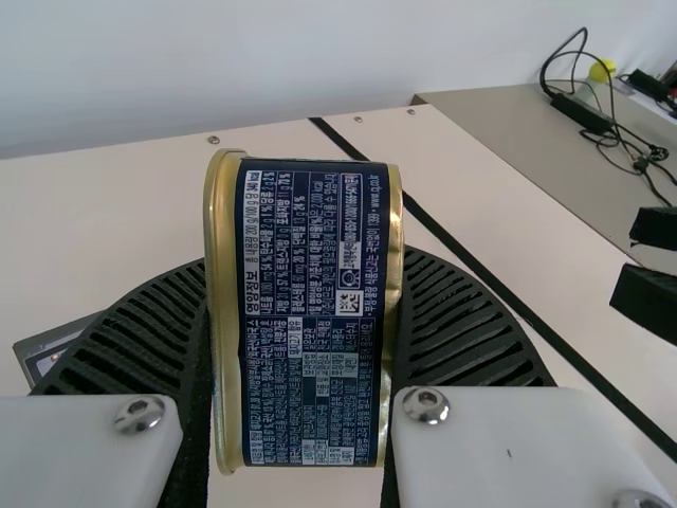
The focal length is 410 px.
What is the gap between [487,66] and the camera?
0.946 metres

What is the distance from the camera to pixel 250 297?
0.102 meters

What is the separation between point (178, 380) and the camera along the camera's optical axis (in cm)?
8.1

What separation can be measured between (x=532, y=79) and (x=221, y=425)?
4.264 ft

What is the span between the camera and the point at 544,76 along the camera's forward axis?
1.163 meters

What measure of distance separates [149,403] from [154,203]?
14.63 inches

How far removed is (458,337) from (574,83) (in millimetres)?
1448

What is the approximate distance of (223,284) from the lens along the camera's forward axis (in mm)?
101

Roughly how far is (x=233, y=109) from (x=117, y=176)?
0.217 m

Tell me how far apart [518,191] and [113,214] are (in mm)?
581

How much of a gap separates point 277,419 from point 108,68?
0.465 m

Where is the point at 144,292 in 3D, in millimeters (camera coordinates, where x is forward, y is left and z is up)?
(105, 49, -12)

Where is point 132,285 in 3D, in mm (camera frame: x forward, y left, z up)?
(334, 168, -31)

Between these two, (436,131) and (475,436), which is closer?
(475,436)

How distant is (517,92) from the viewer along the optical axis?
1.087 metres

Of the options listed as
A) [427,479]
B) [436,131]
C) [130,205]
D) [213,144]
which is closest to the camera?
[427,479]

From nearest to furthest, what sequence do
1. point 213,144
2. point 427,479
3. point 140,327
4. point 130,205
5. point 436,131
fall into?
point 427,479
point 140,327
point 130,205
point 213,144
point 436,131

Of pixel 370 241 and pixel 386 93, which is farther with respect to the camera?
pixel 386 93

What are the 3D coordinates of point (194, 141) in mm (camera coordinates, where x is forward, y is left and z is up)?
(487, 171, 126)

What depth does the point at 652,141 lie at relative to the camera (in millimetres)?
1202

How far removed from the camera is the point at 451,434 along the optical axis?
62 mm

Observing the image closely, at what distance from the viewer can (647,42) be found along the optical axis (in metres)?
1.556

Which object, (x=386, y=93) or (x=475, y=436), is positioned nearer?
(x=475, y=436)
